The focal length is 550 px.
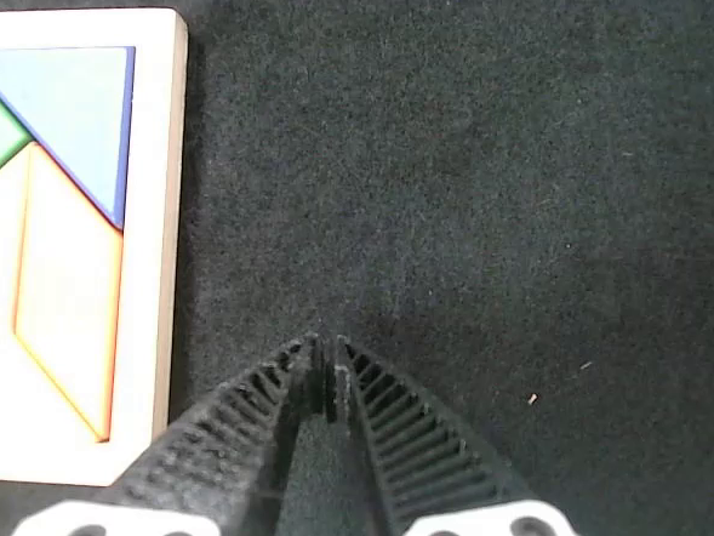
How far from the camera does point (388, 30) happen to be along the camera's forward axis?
0.152m

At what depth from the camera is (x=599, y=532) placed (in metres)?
0.138

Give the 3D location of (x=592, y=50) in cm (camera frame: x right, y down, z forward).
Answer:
(6.3, -5.8, 14.8)

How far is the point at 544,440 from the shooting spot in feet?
0.462

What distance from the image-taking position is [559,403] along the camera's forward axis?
141 millimetres

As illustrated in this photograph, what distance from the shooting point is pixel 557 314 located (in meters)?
0.143

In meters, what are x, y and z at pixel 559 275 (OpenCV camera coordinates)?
(0.053, 0.002, 0.144)

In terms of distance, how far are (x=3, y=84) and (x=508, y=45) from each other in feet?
0.450

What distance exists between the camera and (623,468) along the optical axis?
0.457 ft

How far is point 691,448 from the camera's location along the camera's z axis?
139 millimetres

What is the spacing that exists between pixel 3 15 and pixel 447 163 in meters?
0.129

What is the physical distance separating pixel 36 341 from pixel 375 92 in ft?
0.362

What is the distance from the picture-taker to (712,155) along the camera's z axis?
0.144 m

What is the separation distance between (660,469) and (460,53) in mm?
120

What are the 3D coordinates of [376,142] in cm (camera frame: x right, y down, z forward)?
(0.5, -3.4, 15.0)

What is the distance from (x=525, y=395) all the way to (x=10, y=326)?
134 millimetres

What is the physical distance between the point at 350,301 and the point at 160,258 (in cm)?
5.0

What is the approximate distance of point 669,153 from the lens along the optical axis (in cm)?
14.5
